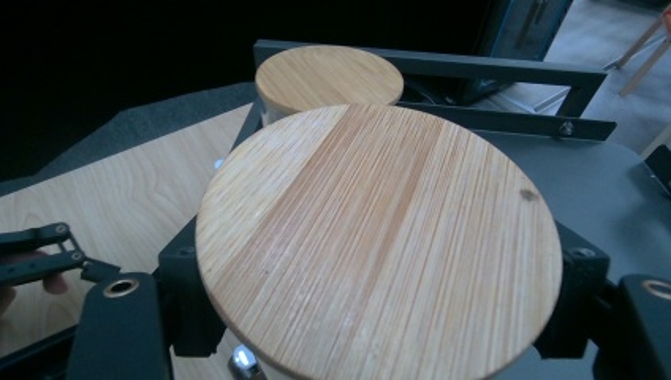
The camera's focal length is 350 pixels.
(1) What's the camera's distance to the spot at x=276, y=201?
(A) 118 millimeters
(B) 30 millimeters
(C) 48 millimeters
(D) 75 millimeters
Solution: (D) 75 millimeters
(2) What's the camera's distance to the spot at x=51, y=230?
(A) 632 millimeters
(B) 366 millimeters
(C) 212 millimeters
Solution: (C) 212 millimeters
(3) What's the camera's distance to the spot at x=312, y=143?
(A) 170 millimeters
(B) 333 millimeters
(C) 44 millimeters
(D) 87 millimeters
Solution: (D) 87 millimeters
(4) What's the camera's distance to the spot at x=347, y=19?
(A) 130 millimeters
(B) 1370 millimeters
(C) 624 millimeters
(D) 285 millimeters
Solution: (B) 1370 millimeters
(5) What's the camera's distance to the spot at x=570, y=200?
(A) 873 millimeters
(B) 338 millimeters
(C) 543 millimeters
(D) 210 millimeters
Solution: (D) 210 millimeters
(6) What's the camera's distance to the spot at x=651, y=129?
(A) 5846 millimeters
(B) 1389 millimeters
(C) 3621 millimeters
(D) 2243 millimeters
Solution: (B) 1389 millimeters
